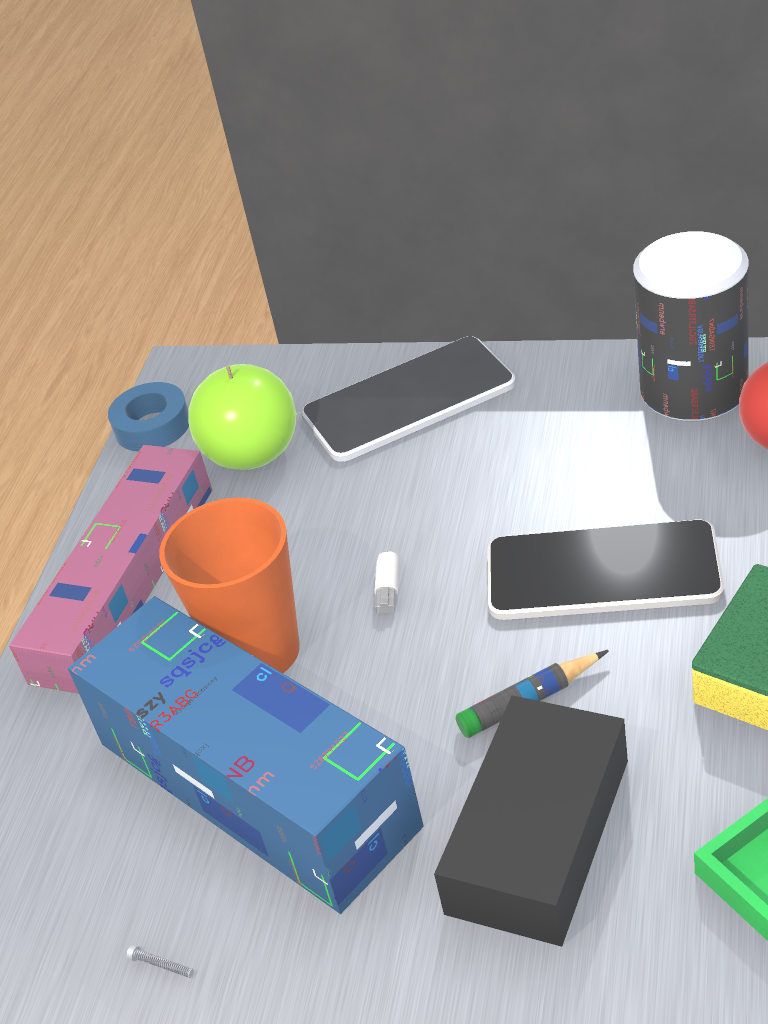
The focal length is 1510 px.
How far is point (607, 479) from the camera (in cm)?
100.4
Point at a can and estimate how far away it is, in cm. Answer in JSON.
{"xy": [692, 324], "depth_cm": 97.3}
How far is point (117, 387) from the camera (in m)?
2.36
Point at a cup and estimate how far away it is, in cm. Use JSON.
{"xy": [230, 555], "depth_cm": 92.3}
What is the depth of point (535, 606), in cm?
91.8
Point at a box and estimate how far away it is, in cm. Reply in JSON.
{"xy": [251, 751], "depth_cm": 78.8}
